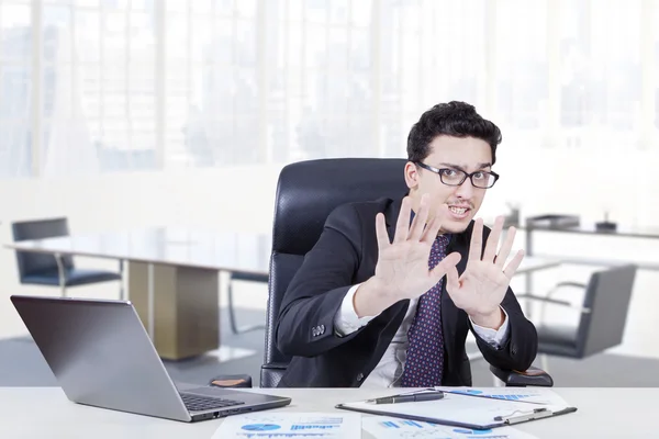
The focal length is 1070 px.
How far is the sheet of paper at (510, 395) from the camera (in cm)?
222.3
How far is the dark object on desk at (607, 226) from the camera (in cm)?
771.9
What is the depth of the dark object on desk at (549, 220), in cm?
797.3
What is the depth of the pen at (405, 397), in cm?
211.3
